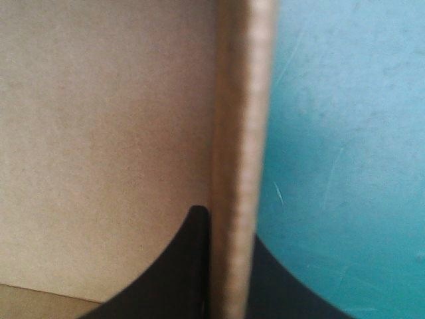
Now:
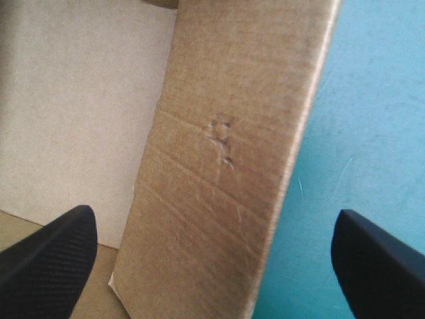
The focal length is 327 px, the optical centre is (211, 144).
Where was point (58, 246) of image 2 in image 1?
on the gripper
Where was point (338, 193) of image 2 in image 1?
[329, 195]
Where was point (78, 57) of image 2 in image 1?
out of view
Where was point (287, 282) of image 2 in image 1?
hidden
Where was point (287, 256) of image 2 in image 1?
hidden
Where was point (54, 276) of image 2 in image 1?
on the gripper
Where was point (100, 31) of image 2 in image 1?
out of view
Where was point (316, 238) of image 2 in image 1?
[308, 256]
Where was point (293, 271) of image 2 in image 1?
hidden
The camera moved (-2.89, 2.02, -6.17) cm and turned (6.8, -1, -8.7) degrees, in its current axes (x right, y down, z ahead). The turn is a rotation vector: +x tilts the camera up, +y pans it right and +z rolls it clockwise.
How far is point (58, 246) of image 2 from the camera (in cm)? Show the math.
Same point in image 1: it moves with the camera, so can't triangulate
Estimated depth: about 9.4 cm
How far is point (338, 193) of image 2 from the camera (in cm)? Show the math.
Same point in image 1: (329, 195)
Lens distortion: small
Corrected for the turn = (329, 195) rotated by (-6.8, 1, 8.7) degrees = (327, 255)
Disparity in y = 255 - 193 = 62 px
Pixels from centre = 255 - 144 = 111 px
Depth = (focal length * move down - pixels from centre * move ahead) / disparity = (327 * 2.02 - 111 * (-6.17)) / 62 = (660.54 - (-684.87)) / 62 = 1345.41 / 62 = 21.7 cm
